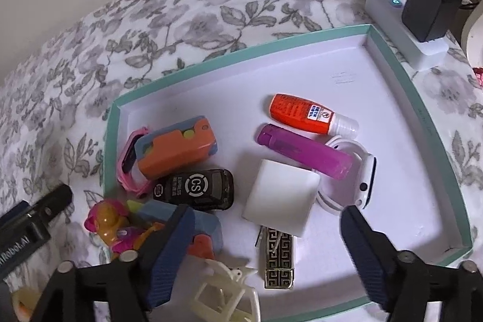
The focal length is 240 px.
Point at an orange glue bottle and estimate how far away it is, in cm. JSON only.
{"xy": [294, 112], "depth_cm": 19.5}
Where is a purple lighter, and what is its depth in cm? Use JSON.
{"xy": [316, 156], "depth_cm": 16.8}
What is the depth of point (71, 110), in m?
0.281
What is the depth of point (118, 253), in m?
0.145
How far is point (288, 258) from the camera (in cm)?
15.8
